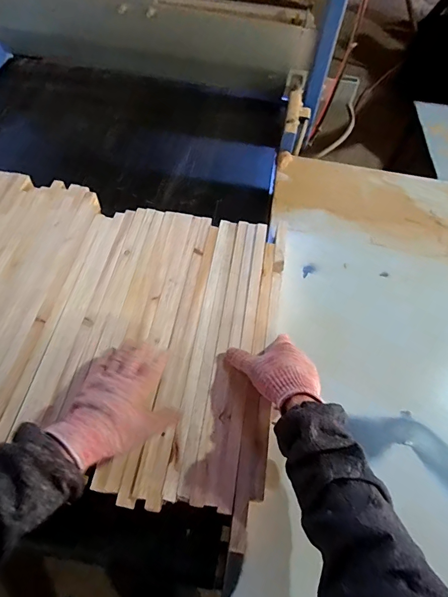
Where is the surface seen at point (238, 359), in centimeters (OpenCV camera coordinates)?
(2.2, 9.0, 55.3)

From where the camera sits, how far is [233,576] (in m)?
0.48

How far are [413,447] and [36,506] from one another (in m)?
0.51

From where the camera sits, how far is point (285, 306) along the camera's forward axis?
2.384 feet

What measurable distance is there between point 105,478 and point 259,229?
486mm

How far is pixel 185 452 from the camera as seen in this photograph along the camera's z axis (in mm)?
511

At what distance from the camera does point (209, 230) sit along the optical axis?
724mm

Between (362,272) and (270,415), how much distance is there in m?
0.36

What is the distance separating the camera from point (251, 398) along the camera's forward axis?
548 mm

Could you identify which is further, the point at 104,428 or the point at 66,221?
the point at 66,221

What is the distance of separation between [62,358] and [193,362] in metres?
0.20

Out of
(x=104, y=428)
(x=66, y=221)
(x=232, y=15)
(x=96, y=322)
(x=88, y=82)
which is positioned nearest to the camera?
(x=104, y=428)

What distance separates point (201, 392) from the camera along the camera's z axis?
1.825ft

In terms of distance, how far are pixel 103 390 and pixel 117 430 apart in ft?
0.18

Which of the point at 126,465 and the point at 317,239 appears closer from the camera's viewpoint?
the point at 126,465

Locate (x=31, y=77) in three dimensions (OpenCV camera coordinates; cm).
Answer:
(-51.5, -59.4, 100.6)

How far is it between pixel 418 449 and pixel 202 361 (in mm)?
354

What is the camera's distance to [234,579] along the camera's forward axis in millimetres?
477

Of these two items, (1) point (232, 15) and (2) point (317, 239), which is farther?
(1) point (232, 15)

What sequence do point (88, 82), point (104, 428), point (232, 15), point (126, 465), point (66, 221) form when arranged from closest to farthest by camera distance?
point (104, 428) < point (126, 465) < point (66, 221) < point (232, 15) < point (88, 82)

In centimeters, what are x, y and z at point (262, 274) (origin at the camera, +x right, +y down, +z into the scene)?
(6.7, -4.2, 66.3)

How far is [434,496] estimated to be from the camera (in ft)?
1.85

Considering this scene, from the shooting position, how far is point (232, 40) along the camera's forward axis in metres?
0.96
